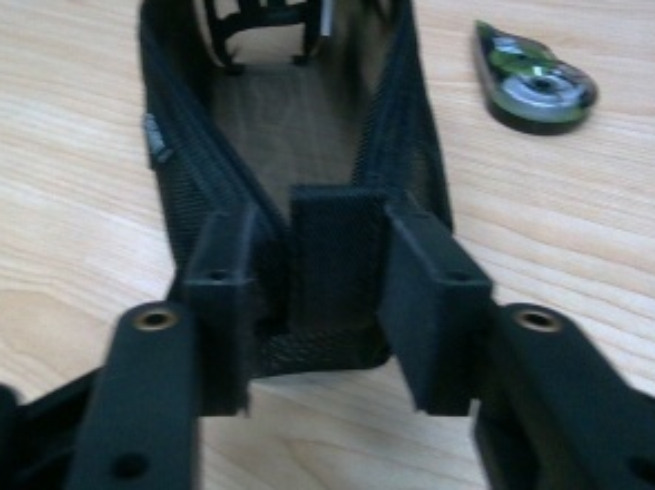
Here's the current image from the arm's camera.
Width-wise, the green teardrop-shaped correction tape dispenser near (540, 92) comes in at 6 cm.
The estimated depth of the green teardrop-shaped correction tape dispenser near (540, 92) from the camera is 23 cm.
